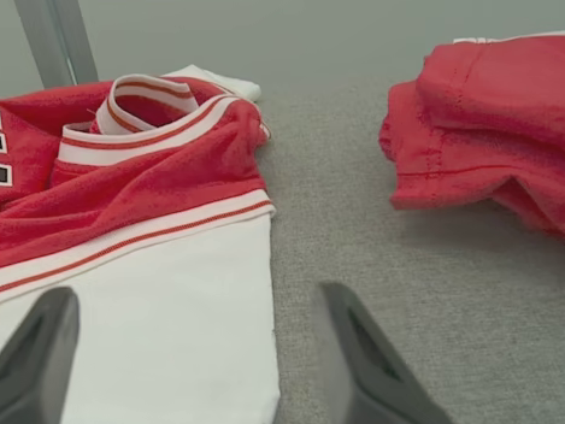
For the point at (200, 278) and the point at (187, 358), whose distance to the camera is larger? The point at (200, 278) is further away.
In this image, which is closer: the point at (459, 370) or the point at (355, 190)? Looks like the point at (459, 370).
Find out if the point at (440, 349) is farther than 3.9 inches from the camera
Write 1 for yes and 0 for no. 1
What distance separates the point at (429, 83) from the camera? It's about 9.9 inches away.
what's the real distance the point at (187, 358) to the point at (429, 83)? Somewhere around 5.6 inches.
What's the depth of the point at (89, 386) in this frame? That's 8.1 inches.
